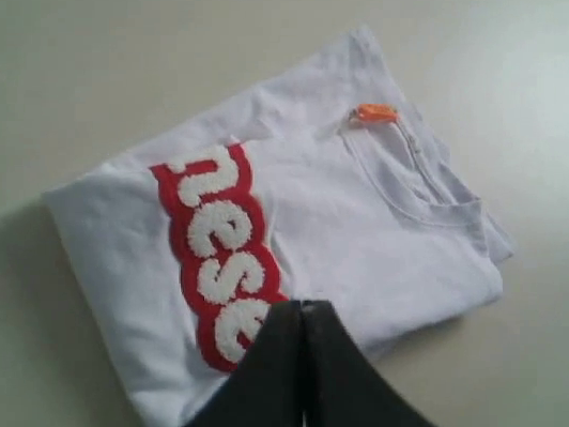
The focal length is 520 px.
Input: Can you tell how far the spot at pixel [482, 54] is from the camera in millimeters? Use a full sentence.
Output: The range from the camera to the spot at pixel [482, 54] is 524 mm.
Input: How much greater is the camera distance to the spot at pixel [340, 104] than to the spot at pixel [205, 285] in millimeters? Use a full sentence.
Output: Compared with the spot at pixel [205, 285], the spot at pixel [340, 104] is farther from the lens by 85 mm.
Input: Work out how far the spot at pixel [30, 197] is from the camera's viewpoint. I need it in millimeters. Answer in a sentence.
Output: The distance from the camera to the spot at pixel [30, 197] comes out to 379 mm.
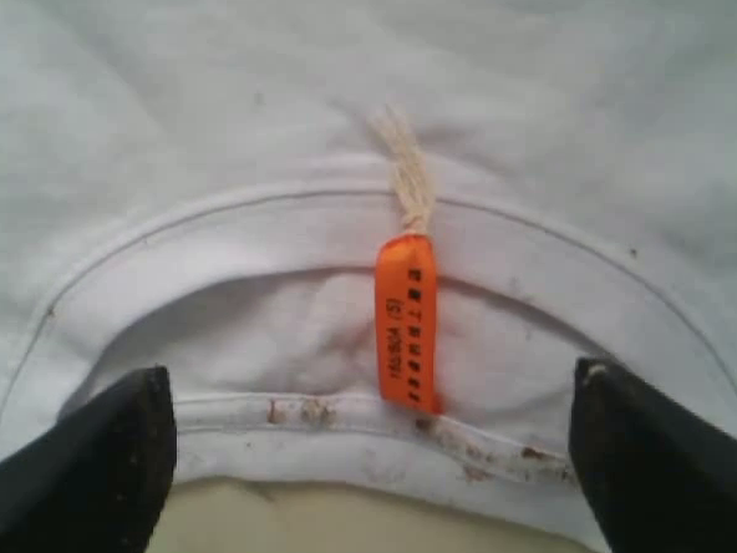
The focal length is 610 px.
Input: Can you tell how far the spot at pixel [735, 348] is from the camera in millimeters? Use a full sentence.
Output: The range from the camera to the spot at pixel [735, 348] is 147 mm.
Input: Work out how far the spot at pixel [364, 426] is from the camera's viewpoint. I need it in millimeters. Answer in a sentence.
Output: The distance from the camera to the spot at pixel [364, 426] comes out to 162 mm.
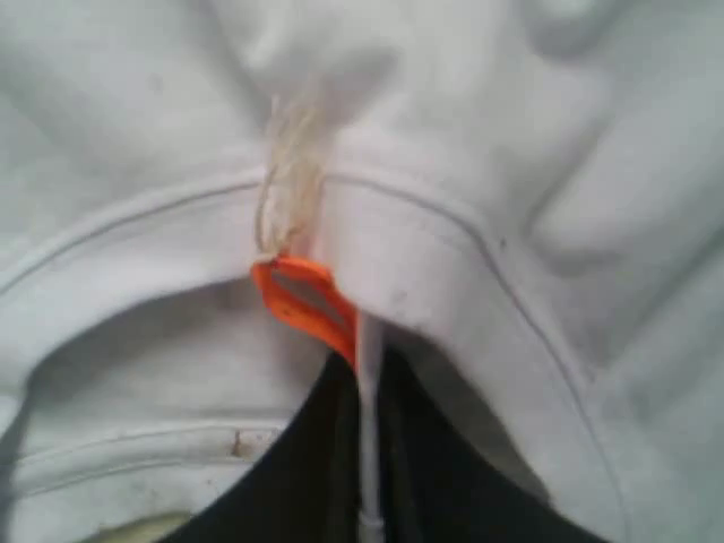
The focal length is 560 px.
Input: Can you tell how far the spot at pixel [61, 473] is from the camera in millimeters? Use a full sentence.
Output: The range from the camera to the spot at pixel [61, 473] is 128 mm.
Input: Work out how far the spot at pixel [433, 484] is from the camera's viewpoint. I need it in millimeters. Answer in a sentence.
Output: The distance from the camera to the spot at pixel [433, 484] comes out to 70 mm.
